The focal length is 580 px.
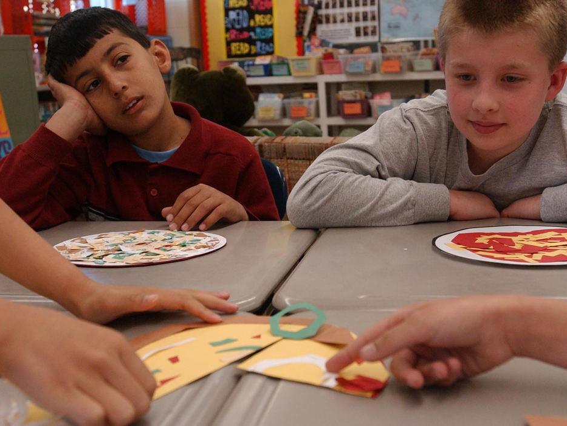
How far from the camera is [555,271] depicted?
73 cm

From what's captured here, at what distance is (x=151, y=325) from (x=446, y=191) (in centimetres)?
62

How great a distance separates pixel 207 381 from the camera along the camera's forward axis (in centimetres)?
48

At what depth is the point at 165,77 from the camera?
4141mm

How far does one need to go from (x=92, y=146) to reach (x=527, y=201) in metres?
0.95

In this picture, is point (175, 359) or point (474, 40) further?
point (474, 40)

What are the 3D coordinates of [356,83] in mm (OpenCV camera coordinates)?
(476, -843, 3794)

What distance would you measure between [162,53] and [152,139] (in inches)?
9.0

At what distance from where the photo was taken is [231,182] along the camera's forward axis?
1.37 meters

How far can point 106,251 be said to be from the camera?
0.92 meters

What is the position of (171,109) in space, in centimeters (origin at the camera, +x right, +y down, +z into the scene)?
(-28, -26, 144)

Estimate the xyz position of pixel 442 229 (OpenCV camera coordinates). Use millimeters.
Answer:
(270, 27, 982)

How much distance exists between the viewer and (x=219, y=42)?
4502 millimetres

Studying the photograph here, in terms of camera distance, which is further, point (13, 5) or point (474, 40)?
point (13, 5)

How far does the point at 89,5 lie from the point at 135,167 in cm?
298

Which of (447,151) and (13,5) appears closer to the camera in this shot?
(447,151)

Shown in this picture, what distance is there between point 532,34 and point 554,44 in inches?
2.6

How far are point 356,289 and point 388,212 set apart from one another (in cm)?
34

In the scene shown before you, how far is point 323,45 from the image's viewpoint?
416 centimetres

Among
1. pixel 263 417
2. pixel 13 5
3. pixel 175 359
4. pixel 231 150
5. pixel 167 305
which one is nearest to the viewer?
pixel 263 417

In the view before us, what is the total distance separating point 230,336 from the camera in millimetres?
572

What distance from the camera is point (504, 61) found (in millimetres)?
934

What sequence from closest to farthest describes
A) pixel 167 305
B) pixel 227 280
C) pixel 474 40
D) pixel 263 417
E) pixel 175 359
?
pixel 263 417
pixel 175 359
pixel 167 305
pixel 227 280
pixel 474 40
